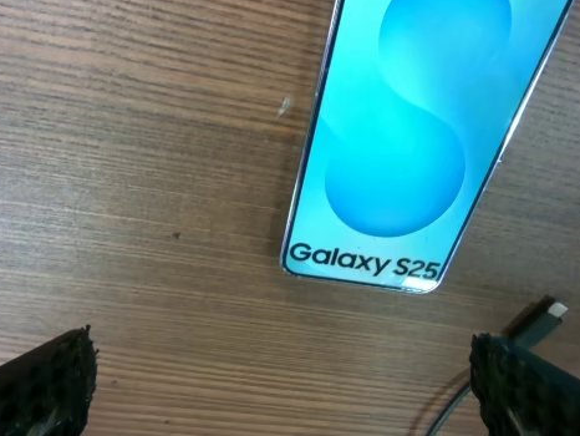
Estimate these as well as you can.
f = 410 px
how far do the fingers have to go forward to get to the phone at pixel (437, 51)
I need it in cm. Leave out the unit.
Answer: 6.6
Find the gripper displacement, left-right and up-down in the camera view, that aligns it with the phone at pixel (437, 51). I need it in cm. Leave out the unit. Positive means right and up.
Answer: (4.7, 6.2)
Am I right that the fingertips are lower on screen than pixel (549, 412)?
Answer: no
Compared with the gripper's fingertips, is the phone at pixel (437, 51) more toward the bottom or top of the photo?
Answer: top
